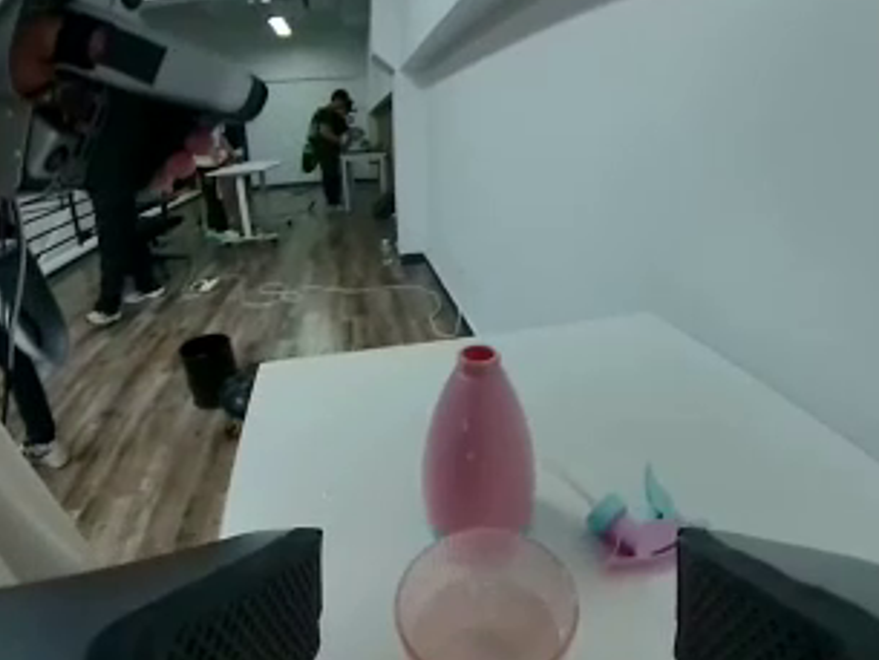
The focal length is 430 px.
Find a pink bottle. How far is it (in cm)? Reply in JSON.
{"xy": [474, 448], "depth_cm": 26.9}
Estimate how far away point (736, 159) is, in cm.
55.5
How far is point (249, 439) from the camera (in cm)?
40.4
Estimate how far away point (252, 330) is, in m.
2.42
